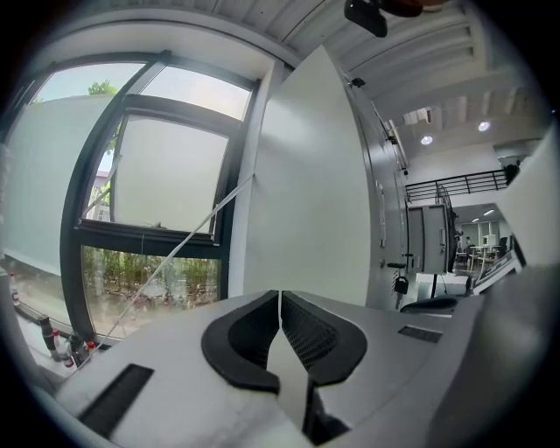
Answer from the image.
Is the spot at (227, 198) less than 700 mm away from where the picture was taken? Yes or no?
Yes

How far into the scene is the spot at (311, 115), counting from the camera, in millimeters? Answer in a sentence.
The distance between the lens and the spot at (311, 115) is 261 mm.

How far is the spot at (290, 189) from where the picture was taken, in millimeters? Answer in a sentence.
The distance between the lens and the spot at (290, 189) is 298 mm.

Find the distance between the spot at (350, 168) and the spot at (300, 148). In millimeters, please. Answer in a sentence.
Measured in 3D, the distance from the spot at (350, 168) to the spot at (300, 148) is 153 mm.

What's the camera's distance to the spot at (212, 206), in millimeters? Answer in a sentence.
The spot at (212, 206) is at a depth of 775 mm.

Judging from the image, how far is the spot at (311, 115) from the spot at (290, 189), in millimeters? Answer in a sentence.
Going straight from the spot at (311, 115) to the spot at (290, 189) covers 192 mm.

